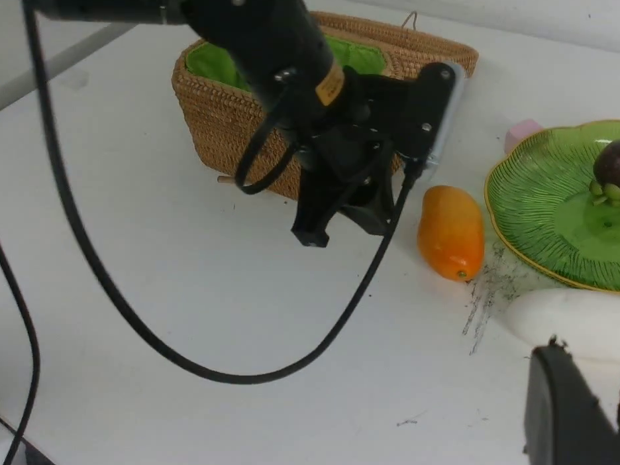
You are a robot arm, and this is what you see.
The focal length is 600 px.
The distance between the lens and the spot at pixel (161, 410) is 54.7 cm.
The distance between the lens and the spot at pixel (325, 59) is 36.4 cm.
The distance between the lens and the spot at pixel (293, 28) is 33.6 cm.
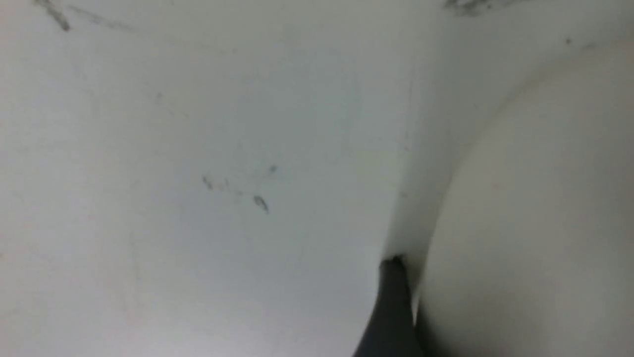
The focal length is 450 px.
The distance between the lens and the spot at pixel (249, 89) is 10.3 cm.
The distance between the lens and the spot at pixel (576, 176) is 9.8 cm.
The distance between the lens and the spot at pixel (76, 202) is 11.1 cm.
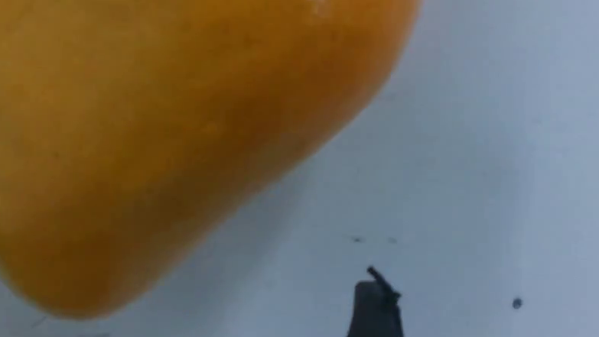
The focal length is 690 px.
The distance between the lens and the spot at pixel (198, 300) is 17.7 cm.
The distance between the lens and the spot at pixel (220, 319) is 17.7 cm.
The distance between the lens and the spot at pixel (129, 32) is 10.8 cm.
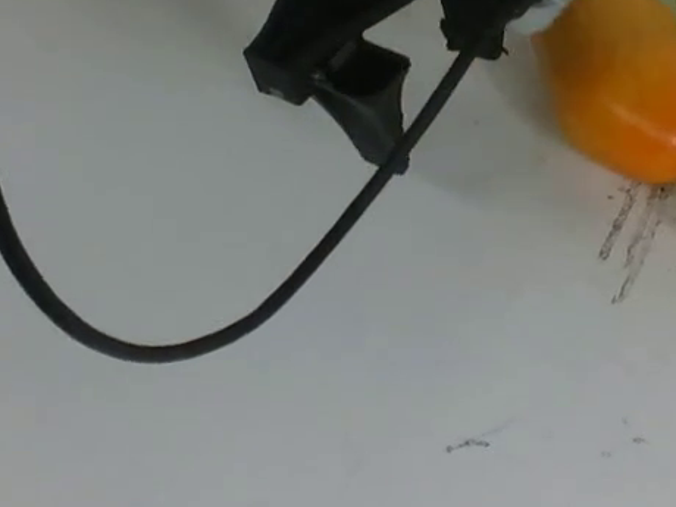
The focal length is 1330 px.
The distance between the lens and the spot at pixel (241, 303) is 55.2 cm.
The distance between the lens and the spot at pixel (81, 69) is 64.4 cm.
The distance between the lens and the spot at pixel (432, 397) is 51.6 cm.
